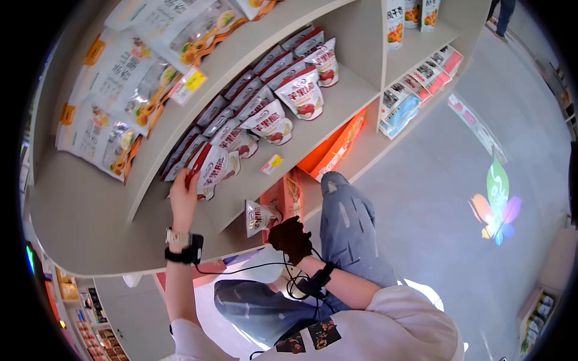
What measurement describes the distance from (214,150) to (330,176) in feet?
1.006

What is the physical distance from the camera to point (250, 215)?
1.897ft

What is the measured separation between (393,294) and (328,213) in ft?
0.812

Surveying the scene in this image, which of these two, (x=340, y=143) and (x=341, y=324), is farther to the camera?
(x=340, y=143)

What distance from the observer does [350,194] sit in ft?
1.437

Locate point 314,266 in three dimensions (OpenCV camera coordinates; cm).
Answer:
(2.7, 18.9, 39.7)

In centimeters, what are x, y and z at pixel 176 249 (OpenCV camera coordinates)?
(-24.3, 12.4, 27.9)

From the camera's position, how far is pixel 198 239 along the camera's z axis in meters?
0.349

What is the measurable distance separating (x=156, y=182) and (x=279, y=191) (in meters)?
0.483

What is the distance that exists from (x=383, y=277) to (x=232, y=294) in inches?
19.78

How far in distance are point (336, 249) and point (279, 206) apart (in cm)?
34.8

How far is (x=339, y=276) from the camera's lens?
38.1cm

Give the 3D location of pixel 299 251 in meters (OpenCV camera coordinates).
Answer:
(-0.008, 0.171, 0.452)

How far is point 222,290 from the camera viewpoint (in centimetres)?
55.8

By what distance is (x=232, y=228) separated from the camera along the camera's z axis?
65.9 centimetres

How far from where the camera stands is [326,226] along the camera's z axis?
17.70 inches

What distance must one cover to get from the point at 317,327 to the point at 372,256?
0.212 m

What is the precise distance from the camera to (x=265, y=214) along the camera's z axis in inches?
24.61

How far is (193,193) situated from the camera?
0.319 m
